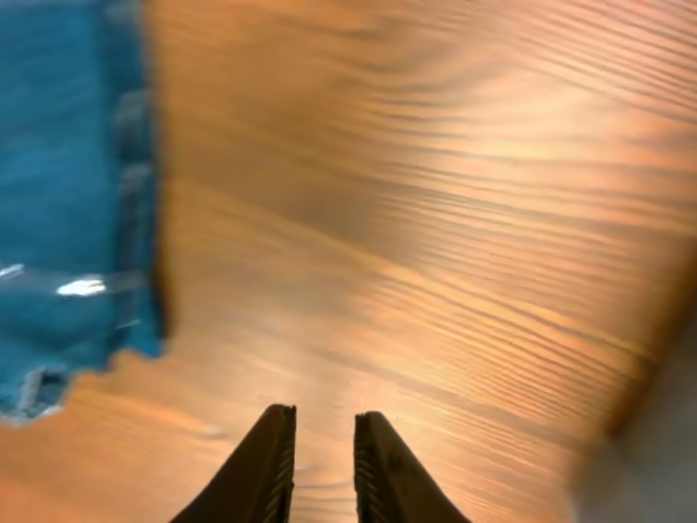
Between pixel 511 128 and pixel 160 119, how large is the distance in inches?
7.97

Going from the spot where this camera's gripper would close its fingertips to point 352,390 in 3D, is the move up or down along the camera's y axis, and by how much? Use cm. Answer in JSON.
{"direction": "down", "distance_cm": 5.2}

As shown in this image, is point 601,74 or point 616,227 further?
point 616,227

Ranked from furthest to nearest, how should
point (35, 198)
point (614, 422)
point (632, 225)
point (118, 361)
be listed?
point (118, 361) > point (614, 422) > point (632, 225) > point (35, 198)

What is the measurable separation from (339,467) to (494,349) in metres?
0.139

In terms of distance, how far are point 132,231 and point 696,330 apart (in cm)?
32.8

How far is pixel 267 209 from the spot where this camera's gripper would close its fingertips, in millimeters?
207

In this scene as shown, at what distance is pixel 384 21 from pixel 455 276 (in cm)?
14.9

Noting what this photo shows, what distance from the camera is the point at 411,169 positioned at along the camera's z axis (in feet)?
0.892

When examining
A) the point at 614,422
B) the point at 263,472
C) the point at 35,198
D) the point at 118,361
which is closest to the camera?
the point at 263,472

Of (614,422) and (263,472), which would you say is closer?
(263,472)

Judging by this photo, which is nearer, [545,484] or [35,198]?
[35,198]

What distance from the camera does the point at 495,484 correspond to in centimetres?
32.8

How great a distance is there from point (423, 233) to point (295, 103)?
0.105 meters

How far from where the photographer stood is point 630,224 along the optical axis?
270mm

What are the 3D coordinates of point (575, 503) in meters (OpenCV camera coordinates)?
(0.154, 0.165, 0.325)

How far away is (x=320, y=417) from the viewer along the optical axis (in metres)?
0.325

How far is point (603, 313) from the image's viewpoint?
28.6 centimetres

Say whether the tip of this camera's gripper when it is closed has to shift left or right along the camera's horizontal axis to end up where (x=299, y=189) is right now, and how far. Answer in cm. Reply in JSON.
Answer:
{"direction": "left", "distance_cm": 2.4}

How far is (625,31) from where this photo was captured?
243mm

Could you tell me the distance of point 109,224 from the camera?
255mm

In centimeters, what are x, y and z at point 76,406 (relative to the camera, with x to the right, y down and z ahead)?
(-20.5, 10.9, 34.4)

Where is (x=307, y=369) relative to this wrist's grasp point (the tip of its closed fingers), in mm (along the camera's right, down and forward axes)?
(-23, 38, 220)

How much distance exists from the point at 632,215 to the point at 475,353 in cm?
11.9

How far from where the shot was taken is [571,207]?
270 mm

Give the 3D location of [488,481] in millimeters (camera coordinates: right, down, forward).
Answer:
(96, 152, 328)

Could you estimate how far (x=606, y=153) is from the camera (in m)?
0.260
